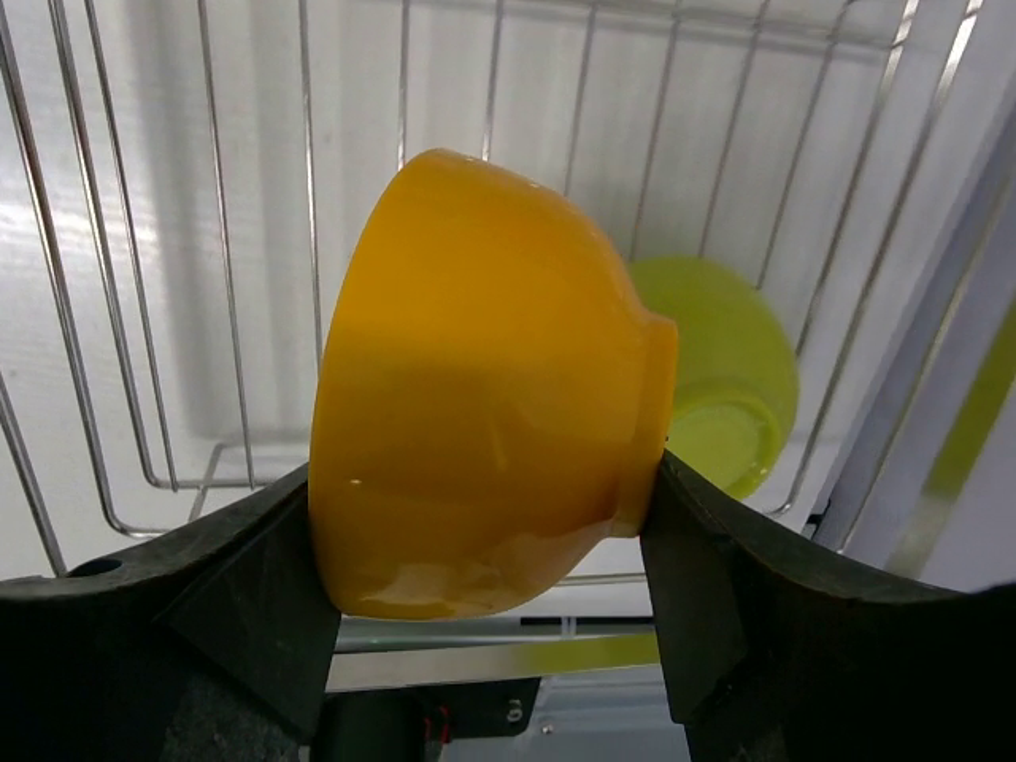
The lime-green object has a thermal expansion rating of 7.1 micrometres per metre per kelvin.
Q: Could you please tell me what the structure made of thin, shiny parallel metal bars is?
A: A wire rack or basket
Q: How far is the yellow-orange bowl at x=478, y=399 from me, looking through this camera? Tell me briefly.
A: Roughly 104 mm.
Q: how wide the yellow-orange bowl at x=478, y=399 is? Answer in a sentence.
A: My estimate is 65 mm.
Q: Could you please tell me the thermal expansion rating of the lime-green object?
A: Its thermal expansion rating is 7.1 micrometres per metre per kelvin.
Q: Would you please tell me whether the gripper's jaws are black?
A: Yes, the gripper's jaws are black.
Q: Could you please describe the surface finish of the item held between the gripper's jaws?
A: It has a smooth, glossy, plain surface with a few shiny highlights.
